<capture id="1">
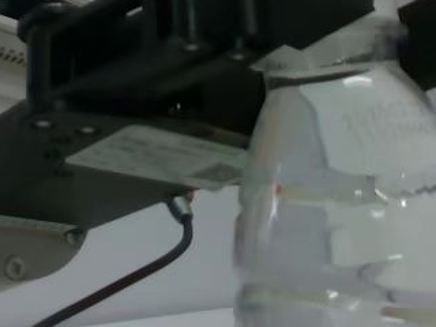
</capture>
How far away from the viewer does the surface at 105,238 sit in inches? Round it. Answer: Approximately 32 inches.
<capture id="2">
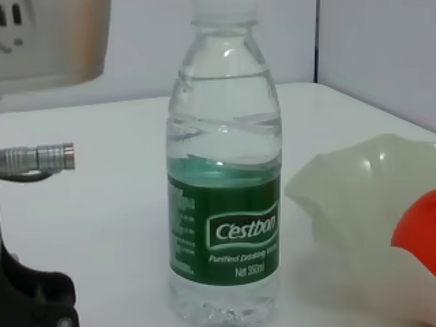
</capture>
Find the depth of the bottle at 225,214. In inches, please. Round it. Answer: Approximately 16 inches.
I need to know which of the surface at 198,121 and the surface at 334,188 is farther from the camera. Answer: The surface at 334,188.
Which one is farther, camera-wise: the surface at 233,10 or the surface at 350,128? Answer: The surface at 350,128.
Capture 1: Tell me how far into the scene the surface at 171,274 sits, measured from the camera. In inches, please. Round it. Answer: Approximately 33 inches.
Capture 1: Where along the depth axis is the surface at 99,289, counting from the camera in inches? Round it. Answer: Approximately 32 inches.
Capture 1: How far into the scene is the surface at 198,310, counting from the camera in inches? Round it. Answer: Approximately 33 inches.
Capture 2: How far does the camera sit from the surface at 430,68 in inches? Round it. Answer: Approximately 30 inches.
